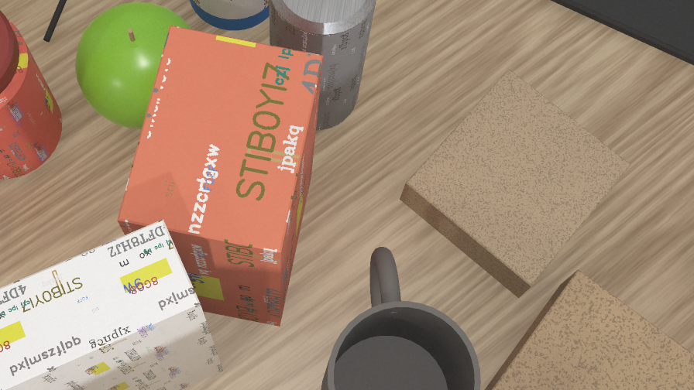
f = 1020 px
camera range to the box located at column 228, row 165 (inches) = 16.9
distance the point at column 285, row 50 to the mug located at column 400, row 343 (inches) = 8.0
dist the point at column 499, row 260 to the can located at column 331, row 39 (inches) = 6.3
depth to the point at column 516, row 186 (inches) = 22.8
